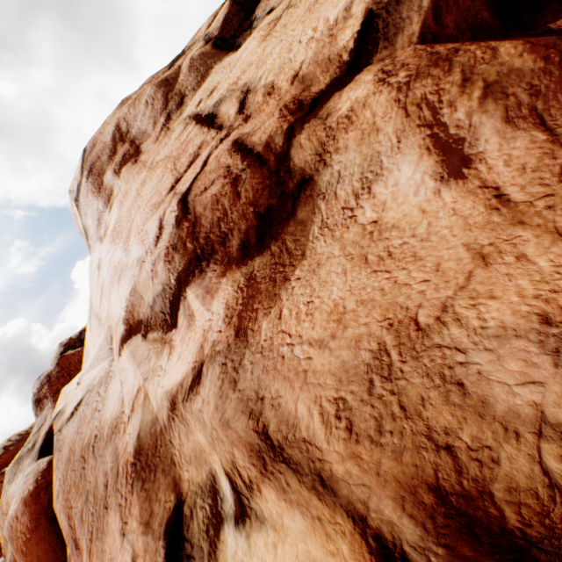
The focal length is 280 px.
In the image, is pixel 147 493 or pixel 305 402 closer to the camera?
pixel 305 402

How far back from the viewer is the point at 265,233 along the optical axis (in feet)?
10.5

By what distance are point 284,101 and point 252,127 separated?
531 mm

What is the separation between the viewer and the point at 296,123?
11.1ft

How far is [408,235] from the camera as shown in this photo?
7.55 ft

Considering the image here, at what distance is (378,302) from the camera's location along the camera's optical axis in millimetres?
2051

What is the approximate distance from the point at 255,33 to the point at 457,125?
5.31m

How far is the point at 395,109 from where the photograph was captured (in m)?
2.67

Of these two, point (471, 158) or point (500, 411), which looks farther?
point (471, 158)

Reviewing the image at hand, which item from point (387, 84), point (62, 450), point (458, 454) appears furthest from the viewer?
point (62, 450)

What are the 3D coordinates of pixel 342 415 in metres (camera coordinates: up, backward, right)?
(-0.82, -1.71, 0.38)

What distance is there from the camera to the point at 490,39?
9.37 feet

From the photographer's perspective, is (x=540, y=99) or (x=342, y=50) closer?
(x=540, y=99)

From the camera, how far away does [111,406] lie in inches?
157

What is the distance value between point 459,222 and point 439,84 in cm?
137

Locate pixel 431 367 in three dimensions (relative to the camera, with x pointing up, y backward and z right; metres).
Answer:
(-0.49, -1.58, 0.85)

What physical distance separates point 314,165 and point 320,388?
2387 mm

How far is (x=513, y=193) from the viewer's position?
6.34 ft

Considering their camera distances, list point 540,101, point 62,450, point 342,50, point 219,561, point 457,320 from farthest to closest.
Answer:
1. point 62,450
2. point 342,50
3. point 219,561
4. point 540,101
5. point 457,320

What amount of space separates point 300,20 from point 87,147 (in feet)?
27.9

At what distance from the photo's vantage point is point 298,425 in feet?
6.07

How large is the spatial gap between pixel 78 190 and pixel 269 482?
1031 centimetres

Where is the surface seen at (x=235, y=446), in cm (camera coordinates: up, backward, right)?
(-127, -215, -35)
